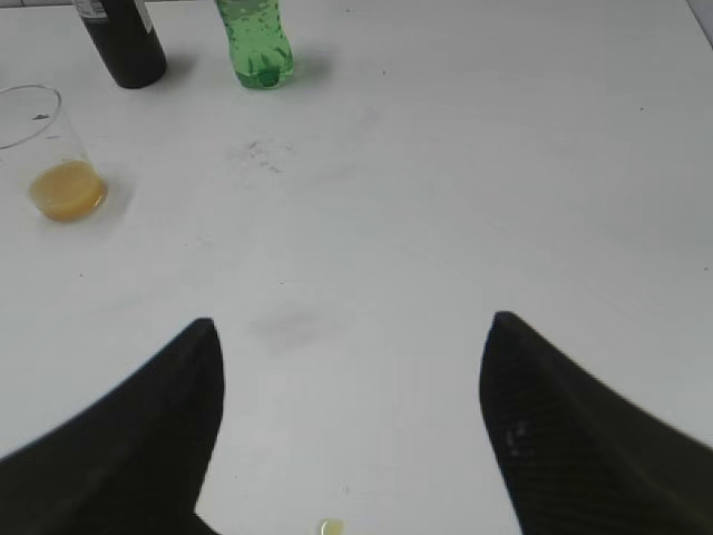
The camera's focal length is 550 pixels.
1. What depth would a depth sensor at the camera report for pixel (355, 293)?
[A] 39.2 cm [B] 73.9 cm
[A]
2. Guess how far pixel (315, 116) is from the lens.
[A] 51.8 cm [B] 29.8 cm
[A]
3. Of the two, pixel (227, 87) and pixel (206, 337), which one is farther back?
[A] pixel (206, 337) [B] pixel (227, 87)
[B]
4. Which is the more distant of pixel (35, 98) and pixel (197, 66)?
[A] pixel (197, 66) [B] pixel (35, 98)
[A]
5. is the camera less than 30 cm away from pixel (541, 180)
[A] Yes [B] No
[B]
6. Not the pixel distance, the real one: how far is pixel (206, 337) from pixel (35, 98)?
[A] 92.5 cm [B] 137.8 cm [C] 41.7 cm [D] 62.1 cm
[C]
